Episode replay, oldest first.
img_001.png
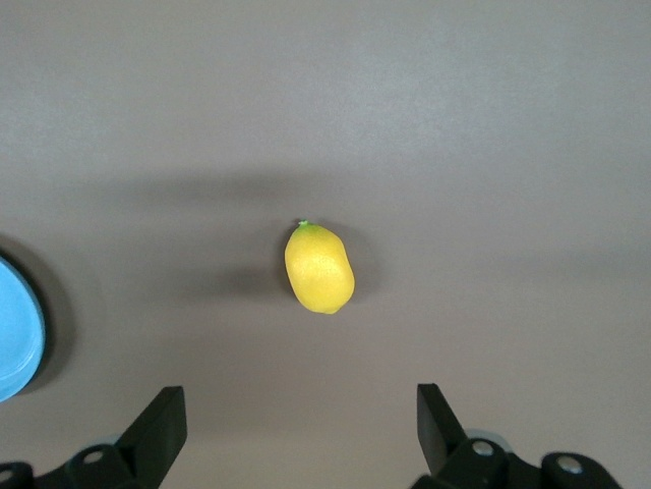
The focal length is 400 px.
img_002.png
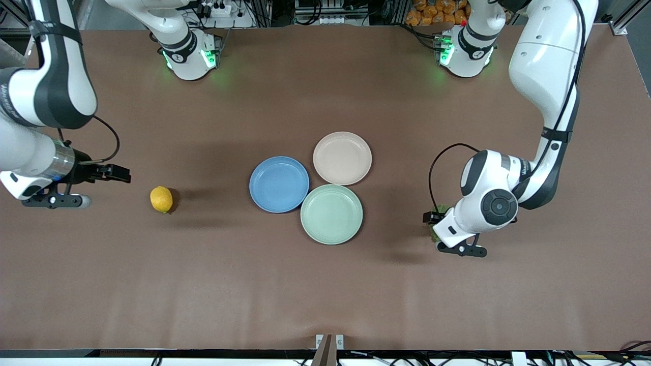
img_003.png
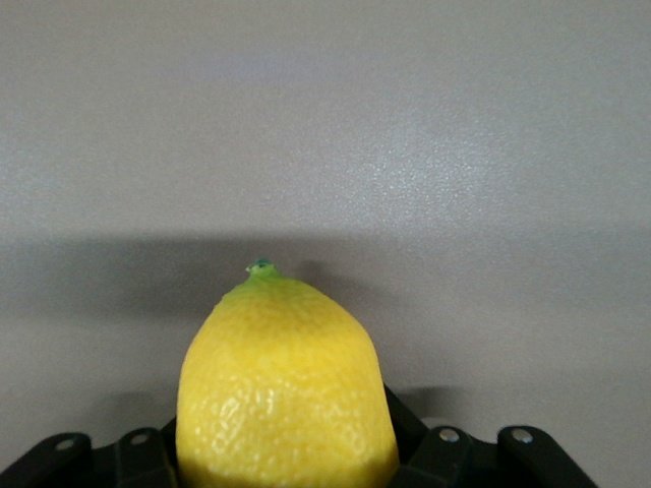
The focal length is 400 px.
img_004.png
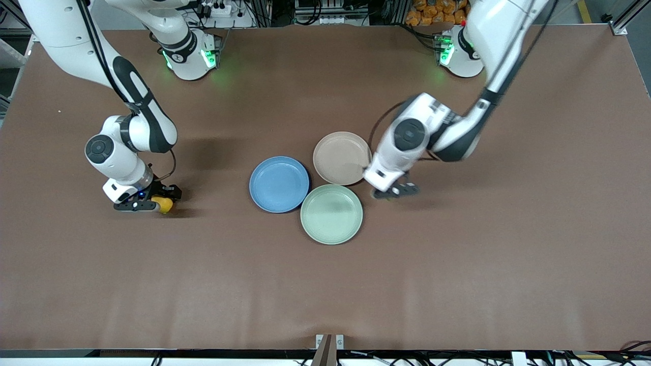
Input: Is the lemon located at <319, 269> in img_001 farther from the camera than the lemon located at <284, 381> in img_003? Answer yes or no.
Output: yes
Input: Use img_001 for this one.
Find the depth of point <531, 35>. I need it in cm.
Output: 35.2
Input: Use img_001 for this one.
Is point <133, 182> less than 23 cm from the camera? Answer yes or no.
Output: no
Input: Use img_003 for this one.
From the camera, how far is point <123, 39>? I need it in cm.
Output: 14.0
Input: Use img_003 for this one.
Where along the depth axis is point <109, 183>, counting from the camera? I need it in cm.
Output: 14.3
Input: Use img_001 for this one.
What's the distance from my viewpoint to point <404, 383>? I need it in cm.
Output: 44.4
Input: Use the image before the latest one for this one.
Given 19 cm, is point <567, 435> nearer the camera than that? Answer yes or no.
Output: yes
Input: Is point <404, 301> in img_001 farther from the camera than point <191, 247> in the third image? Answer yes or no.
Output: yes
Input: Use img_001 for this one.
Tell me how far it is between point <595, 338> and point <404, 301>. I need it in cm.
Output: 21.7
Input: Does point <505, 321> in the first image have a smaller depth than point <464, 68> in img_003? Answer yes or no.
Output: no
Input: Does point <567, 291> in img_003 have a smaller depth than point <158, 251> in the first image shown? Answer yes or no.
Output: yes
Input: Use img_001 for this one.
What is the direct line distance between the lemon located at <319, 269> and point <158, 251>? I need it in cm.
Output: 17.6
